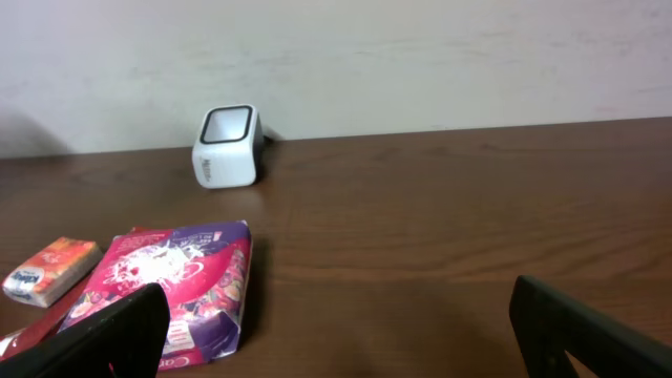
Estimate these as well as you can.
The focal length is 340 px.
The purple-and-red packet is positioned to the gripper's left.
